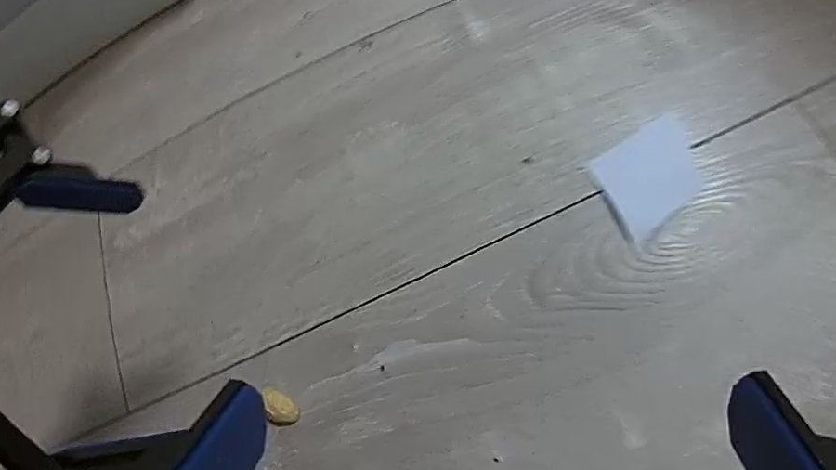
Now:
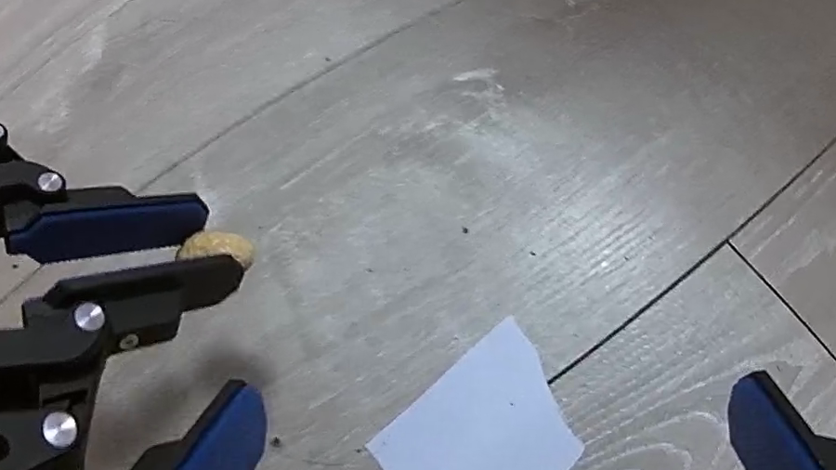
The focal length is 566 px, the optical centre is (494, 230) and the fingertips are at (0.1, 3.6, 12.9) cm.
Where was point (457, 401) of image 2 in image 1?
[638, 149]
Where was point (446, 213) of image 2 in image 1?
[634, 54]
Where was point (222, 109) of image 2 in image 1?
out of view
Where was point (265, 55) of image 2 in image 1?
out of view
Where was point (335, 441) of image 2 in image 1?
[566, 162]
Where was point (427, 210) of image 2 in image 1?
[623, 50]
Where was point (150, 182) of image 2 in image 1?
[426, 11]
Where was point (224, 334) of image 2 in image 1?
[493, 100]
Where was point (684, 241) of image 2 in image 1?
[768, 93]
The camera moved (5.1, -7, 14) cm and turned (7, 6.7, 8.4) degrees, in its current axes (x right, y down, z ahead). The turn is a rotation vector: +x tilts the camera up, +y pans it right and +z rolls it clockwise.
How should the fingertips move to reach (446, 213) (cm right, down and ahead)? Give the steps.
Match in image 1: (634, 54)
Lens distortion: too large to triangulate
Estimated depth ~ 20.6 cm
Right of the camera = (x - centre x) * depth / focal length = (446 - 494) * 20.6 / 566 = -1.7 cm
Down from the camera = (y - centre y) * depth / focal length = (213 - 230) * 20.6 / 566 = -0.6 cm
Offset = (right, down, depth) - fingertips = (-1.7, -0.6, 20.6) - (0.1, 3.6, 12.9) = (-1.8, -4.2, 7.7) cm
If I closed now, would that point be between the fingertips? no
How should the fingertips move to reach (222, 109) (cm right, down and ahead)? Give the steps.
Match in image 1: out of view, so can't triangulate
Estimated depth ~ 23.8 cm
Right of the camera ~ -12.7 cm
Down from the camera ~ -5.6 cm
Offset = (right, down, depth) - fingertips = (-12.7, -5.6, 23.8) - (0.1, 3.6, 12.9) = (-12.8, -9.2, 10.9) cm
If I closed now, would that point be between the fingertips? no
